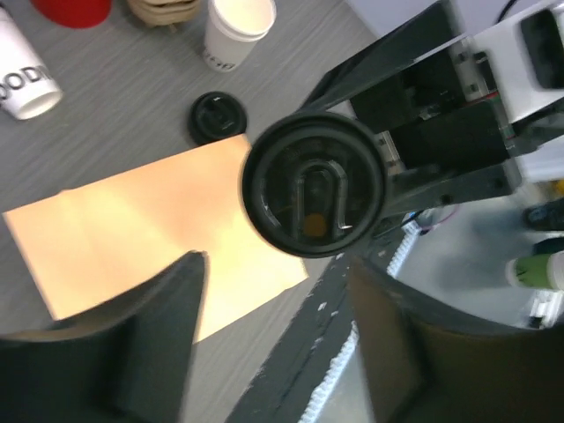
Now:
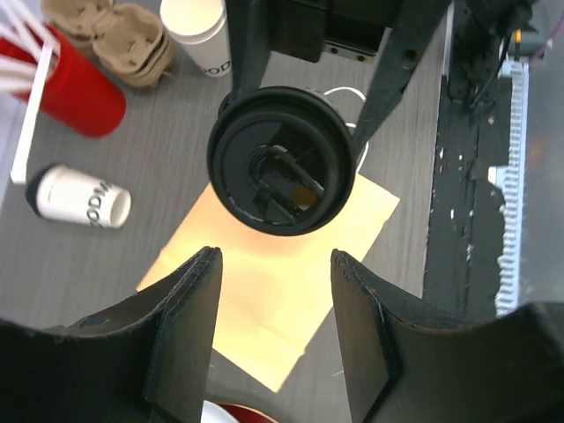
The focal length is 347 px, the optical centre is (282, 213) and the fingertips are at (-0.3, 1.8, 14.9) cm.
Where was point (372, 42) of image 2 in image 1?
[411, 162]
